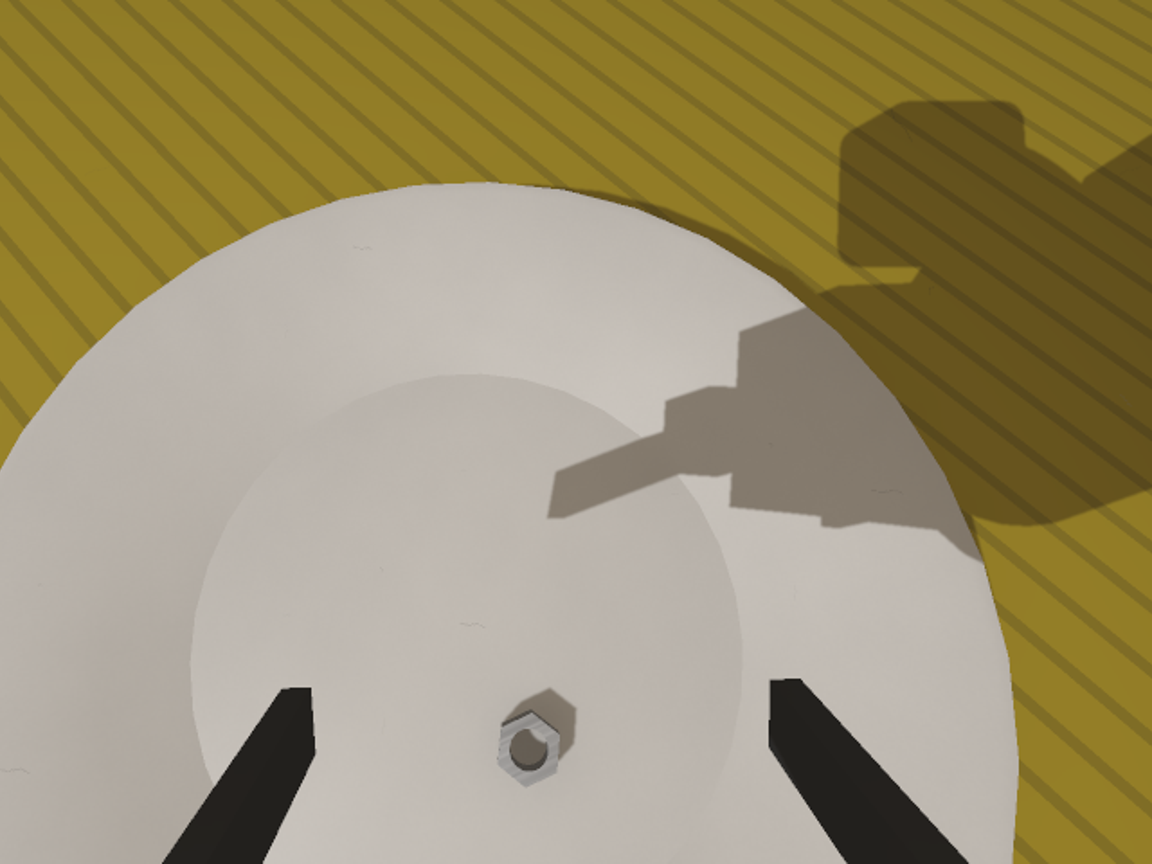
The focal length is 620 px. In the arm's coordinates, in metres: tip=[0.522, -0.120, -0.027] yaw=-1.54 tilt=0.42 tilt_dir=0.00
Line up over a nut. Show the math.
Nut: at (539, 767)
Going straight down, the gripper lands at: (525, 677)
Error right in the picture ~ 0.002 m
Error up in the picture ~ -0.018 m
Picture right, in the arm's axes = (cos(yaw), sin(yaw)) = (cos(-1.54), sin(-1.54)) = (0.031, -1.000)
Picture up, in the arm's axes = (-sin(yaw), cos(yaw)) = (1.000, 0.031)
Move = error right * picture right + error up * picture up = 0.002 * (0.031, -1.000) + (-0.018) * (1.000, 0.031) = (-0.018, -0.003) m
New position = tip + move = (0.522, -0.120) + (-0.018, -0.003) = (0.504, -0.123) m
Distance to move = sqrt((-0.018)**2 + (-0.003)**2) = 0.018 m
Lined up to begin with (within 0.02 m)? 0.018 < 0.02, so yes
